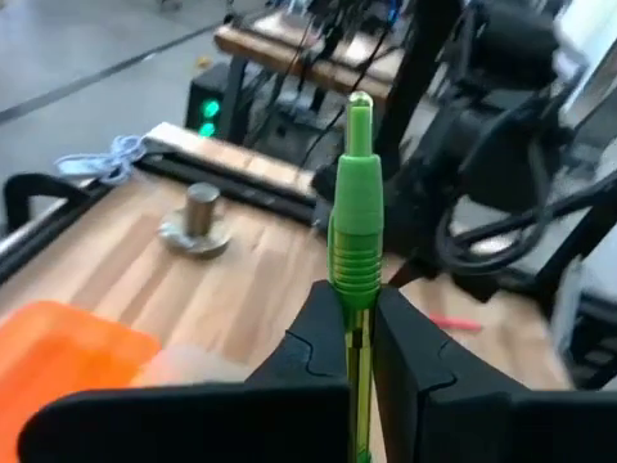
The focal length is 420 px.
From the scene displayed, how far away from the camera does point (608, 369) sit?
763mm

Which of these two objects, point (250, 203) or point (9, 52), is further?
point (9, 52)

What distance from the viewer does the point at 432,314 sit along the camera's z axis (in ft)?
2.048

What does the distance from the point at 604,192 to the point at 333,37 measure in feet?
4.734

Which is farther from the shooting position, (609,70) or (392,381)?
(609,70)

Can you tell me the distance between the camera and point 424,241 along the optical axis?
307 millimetres

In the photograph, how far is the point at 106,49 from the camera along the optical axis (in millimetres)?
3475

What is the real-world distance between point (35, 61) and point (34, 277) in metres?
3.138

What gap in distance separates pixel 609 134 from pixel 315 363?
151.84 inches

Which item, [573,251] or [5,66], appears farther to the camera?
[5,66]

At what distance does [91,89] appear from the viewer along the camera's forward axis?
2863 millimetres

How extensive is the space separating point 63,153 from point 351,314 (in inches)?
98.30

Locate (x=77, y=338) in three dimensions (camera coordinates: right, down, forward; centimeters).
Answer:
(-22.9, 10.7, 42.3)

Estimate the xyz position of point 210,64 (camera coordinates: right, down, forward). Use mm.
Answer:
(-895, -1524, 3860)

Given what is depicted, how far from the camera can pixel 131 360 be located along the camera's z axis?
0.423 m

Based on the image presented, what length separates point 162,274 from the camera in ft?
1.764

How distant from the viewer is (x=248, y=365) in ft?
1.524
